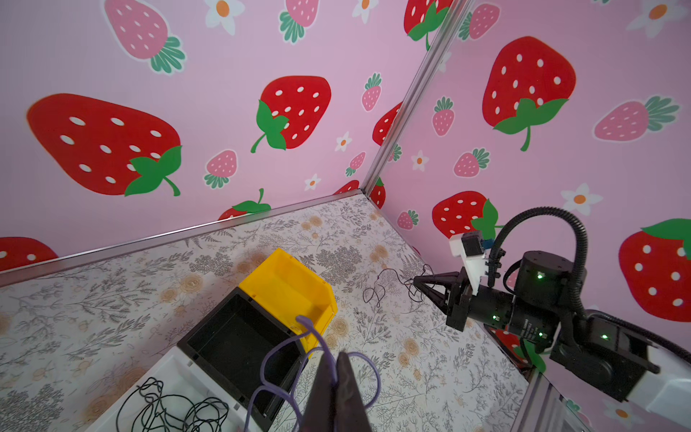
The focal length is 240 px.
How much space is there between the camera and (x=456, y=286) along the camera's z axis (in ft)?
1.35

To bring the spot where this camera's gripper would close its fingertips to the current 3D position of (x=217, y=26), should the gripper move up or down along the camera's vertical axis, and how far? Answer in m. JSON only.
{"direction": "up", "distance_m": 0.337}

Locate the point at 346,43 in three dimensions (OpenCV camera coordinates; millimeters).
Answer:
(22, -360, 505)

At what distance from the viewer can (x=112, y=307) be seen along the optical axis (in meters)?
0.42

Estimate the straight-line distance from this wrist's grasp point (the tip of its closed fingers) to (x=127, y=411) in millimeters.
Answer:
372

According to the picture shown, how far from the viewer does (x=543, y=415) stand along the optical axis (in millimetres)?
579

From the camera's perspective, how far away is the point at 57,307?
15.71 inches

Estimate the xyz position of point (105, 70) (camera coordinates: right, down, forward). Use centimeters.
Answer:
(-31.4, -20.0, 33.0)

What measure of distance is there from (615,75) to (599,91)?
0.091ft

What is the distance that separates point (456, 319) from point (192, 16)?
0.59 meters

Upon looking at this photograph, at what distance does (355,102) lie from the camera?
634 mm

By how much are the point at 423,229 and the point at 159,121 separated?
2.477 ft

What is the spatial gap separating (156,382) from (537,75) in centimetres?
87.2

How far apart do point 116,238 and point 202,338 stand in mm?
293

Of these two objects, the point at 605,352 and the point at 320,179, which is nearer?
the point at 605,352

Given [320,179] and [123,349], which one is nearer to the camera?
[123,349]

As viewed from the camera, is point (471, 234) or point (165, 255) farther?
point (165, 255)

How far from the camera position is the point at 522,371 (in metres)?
0.67

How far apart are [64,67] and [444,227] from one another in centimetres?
85.3

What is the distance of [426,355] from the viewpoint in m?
0.57

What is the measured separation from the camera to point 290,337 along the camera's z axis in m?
0.42

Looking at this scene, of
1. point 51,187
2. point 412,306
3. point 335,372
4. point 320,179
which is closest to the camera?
point 335,372

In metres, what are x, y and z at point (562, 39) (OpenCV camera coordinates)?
(0.456, -0.350, 0.484)

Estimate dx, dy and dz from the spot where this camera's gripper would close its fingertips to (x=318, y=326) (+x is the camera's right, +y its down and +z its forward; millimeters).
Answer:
(-33, 138, 392)

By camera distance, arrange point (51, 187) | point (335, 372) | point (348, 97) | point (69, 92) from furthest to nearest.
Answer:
point (348, 97), point (51, 187), point (69, 92), point (335, 372)

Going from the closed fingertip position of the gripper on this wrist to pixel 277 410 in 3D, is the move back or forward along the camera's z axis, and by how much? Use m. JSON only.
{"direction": "forward", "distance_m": 0.293}

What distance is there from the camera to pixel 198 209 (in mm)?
575
